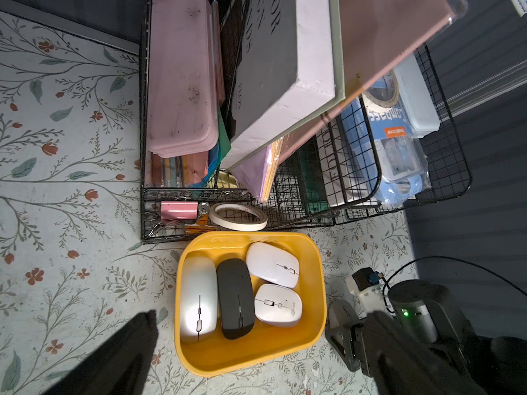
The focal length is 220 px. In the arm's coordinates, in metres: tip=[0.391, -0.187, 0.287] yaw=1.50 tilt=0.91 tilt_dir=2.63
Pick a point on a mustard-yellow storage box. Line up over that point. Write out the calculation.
Mustard-yellow storage box: at (250, 359)
Spot straight below the gripper: (166, 291)
Offset right in the image ≈ 0.109 m
Offset up in the image ≈ -0.080 m
Image right, in the arm's axes = (cos(yaw), sin(yaw)) = (cos(1.50), sin(1.50)) = (0.071, 0.997)
Image up, in the arm's axes = (-sin(yaw), cos(yaw)) = (-0.997, 0.071)
Move = offset right × image right + offset up × image up = 0.109 × (0.071, 0.997) + (-0.080) × (-0.997, 0.071) = (0.087, 0.103) m
New position = tip + move = (0.391, -0.187) + (0.087, 0.103) = (0.478, -0.084) m
Distance to move = √(0.087² + 0.103²) = 0.135 m
Lined up to begin with (within 0.02 m)? 0.135 ≥ 0.02, so no
